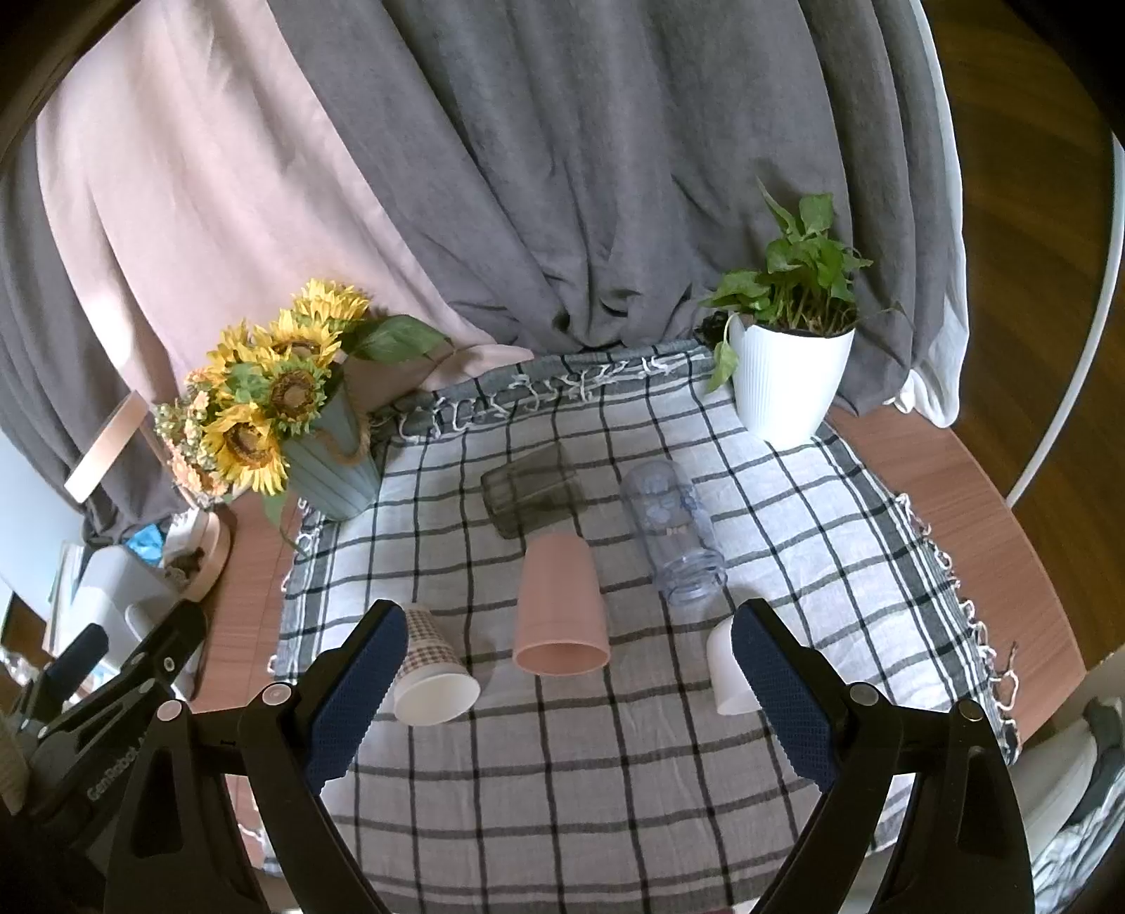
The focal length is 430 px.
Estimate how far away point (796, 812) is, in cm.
21.4
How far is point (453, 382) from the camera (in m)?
0.580
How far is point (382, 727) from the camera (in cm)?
31.7
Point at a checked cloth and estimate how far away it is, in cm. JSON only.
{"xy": [603, 792], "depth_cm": 26.1}
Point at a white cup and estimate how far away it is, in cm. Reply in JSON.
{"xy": [732, 690], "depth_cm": 25.3}
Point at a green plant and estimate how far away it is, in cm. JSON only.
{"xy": [802, 290], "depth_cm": 36.3}
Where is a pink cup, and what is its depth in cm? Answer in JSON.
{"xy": [560, 610], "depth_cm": 30.6}
